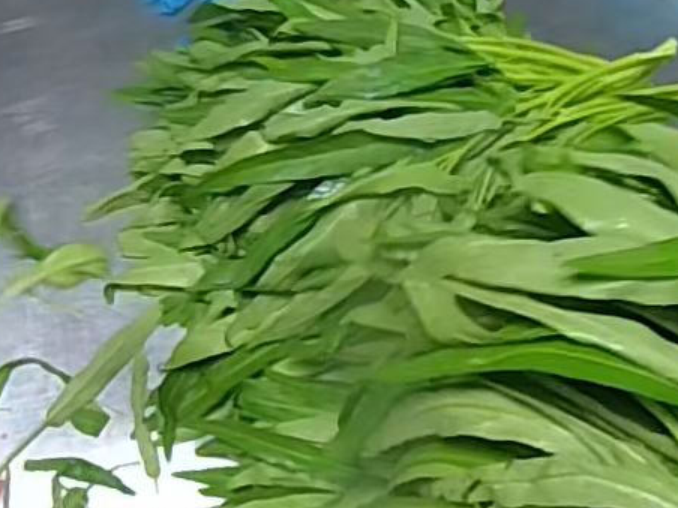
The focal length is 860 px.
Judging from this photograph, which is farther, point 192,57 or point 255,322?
point 192,57

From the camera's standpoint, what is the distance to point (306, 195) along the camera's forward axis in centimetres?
59.4

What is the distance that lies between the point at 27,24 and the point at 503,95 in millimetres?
437

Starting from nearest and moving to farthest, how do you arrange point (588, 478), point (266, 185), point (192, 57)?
1. point (588, 478)
2. point (266, 185)
3. point (192, 57)

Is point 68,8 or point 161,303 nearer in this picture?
point 161,303

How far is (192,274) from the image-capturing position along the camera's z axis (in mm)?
644

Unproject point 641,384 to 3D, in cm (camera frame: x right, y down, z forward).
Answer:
(10.6, 4.6, 33.6)

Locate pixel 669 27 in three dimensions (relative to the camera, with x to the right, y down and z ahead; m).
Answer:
(0.292, -0.205, 0.823)

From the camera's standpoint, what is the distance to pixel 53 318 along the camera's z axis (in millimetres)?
630

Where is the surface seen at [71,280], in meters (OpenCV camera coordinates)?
(-0.129, 0.013, 0.402)

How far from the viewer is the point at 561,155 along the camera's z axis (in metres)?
0.380

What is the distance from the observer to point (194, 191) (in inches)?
22.81

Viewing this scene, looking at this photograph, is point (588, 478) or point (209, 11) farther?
point (209, 11)

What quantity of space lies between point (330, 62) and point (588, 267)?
13.01 inches

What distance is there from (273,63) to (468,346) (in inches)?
14.09

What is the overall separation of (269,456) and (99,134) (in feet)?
1.060

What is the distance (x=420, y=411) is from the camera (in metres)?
0.389

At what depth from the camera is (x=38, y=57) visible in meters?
0.739

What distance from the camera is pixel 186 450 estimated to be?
588 mm

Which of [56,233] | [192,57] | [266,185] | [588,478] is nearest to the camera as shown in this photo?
[588,478]

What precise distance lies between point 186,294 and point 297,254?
0.353 ft

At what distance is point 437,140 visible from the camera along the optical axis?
585mm

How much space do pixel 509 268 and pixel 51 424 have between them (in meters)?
0.367
